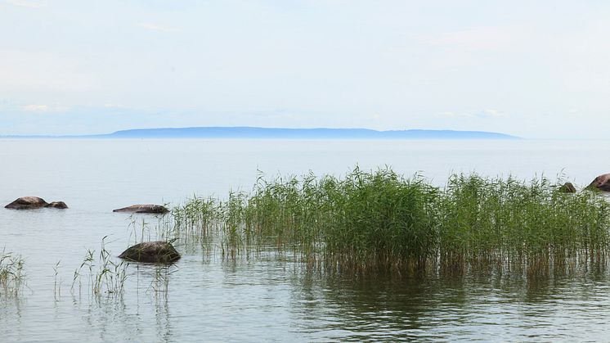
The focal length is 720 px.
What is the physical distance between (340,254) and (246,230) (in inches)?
354

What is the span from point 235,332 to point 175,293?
18.4ft

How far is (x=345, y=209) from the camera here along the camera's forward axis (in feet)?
88.9

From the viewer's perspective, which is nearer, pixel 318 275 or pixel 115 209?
pixel 318 275

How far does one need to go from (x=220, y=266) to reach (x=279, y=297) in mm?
6790

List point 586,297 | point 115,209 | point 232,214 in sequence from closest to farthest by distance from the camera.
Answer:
point 586,297 < point 232,214 < point 115,209

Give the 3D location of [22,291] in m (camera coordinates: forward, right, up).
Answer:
(25.08, -9.83, -4.15)

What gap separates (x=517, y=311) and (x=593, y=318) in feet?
6.96

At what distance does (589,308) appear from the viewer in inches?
864

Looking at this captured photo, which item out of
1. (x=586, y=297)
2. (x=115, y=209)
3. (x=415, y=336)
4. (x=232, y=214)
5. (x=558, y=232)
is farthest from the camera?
(x=115, y=209)

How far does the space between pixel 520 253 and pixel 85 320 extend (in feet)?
52.7

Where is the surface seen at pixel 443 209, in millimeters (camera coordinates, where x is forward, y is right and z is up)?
(27828, 5350, -1483)

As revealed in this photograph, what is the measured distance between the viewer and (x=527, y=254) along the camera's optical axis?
27.1 m

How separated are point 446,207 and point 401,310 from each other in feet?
24.6

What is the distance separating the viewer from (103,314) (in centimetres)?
2161

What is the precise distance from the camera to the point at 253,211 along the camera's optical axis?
3819cm

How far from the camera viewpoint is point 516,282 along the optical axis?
84.2ft

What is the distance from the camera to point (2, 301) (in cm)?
2320

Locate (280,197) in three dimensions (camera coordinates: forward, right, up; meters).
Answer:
(40.81, -1.41, -1.48)

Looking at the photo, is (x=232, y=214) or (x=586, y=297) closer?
(x=586, y=297)

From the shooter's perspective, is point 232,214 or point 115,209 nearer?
point 232,214

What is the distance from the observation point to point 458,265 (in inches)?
1070

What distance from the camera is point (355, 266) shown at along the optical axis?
87.5ft
